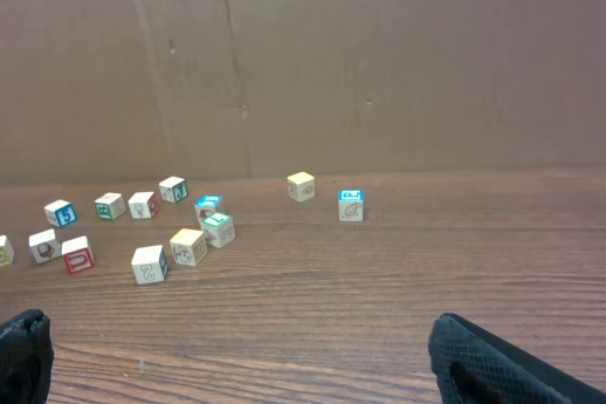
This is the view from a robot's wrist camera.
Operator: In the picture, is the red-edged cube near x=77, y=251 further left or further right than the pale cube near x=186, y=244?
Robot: left
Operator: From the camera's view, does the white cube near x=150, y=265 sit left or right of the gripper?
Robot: left
